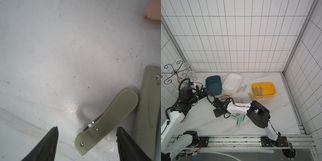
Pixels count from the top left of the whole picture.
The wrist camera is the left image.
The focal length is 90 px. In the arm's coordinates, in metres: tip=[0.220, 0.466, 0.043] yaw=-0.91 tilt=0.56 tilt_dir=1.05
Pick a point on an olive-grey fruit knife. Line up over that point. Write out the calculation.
Olive-grey fruit knife: pixel (107, 121)
Where the gripper would land: (91, 124)
Offset right in the image ≈ 0.019 m
Offset up in the image ≈ 0.005 m
Image right, in the arm's axes = (cos(yaw), sin(yaw)) = (cos(-0.91), sin(-0.91)) = (0.614, -0.790)
Image up, in the arm's axes = (-sin(yaw), cos(yaw)) = (0.790, 0.614)
Move = offset right × image right + offset up × image up = 0.019 × (0.614, -0.790) + 0.005 × (0.790, 0.614) = (0.016, -0.012) m
Target = tip + move = (0.220, 0.466) + (0.016, -0.012) = (0.236, 0.454) m
Distance to move = √(0.016² + (-0.012)²) = 0.02000 m
Lined up before moving (within 0.02 m)? 0.02000 ≥ 0.02, so no
